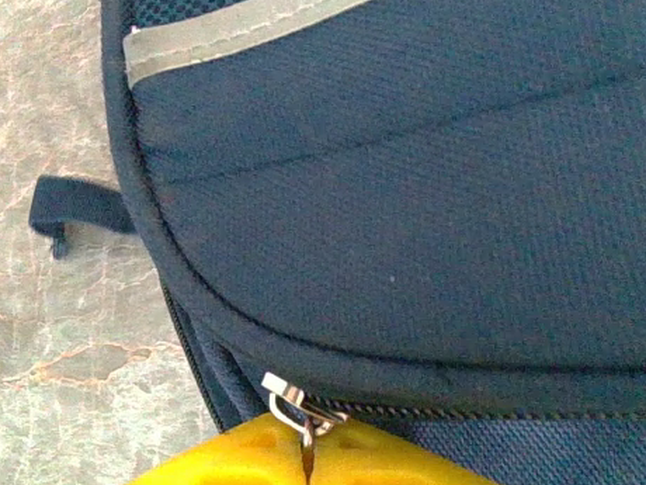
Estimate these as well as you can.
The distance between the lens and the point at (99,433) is 24.0 cm.
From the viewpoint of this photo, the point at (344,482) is 6.9 cm away.
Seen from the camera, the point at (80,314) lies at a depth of 26.0 cm.
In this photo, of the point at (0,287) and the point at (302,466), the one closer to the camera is the point at (302,466).
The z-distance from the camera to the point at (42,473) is 25.0 cm.
